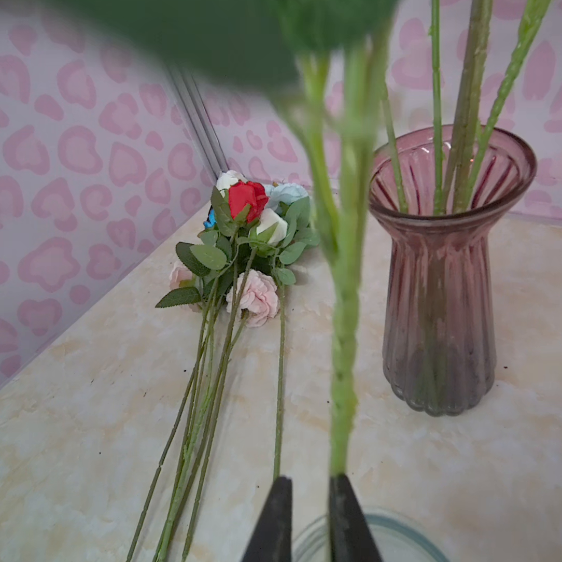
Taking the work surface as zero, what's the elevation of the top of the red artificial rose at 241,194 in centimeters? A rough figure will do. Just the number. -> 12
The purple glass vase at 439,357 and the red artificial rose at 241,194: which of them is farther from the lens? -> red artificial rose
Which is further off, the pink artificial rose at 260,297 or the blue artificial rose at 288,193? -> blue artificial rose
